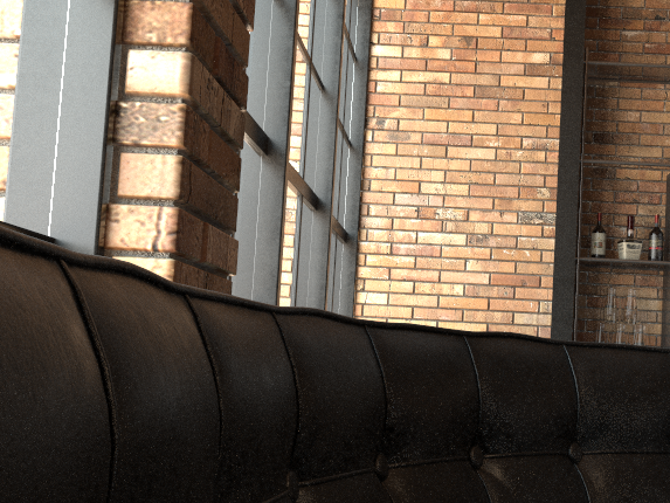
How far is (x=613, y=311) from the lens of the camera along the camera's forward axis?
19.3 feet

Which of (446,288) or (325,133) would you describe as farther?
(446,288)

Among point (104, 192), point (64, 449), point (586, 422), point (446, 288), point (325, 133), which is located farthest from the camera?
point (446, 288)

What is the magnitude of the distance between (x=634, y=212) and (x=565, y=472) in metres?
5.30

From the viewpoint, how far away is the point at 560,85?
592 centimetres

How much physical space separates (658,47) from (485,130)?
1.30 meters

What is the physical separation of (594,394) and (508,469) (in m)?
0.19

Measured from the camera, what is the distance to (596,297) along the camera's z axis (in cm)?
616

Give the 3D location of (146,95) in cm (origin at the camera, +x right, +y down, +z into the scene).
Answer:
(-32, -27, 183)

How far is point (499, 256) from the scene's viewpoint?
19.2 ft

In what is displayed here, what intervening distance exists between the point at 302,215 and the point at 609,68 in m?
2.79

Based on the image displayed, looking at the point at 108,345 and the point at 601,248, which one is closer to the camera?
the point at 108,345

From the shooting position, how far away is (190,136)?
6.04 feet

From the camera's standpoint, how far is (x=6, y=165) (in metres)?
1.62

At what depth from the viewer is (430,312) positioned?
5.87 metres

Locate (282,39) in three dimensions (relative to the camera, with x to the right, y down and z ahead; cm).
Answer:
(-17, -72, 356)

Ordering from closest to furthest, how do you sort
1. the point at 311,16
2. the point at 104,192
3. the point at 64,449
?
the point at 64,449 < the point at 104,192 < the point at 311,16

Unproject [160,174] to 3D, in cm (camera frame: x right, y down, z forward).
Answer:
(-29, -13, 180)

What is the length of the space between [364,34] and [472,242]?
1367mm

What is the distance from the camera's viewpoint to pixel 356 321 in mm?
932

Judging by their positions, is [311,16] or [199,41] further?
[311,16]

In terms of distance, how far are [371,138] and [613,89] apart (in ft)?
5.13

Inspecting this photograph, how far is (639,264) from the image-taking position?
19.7 ft
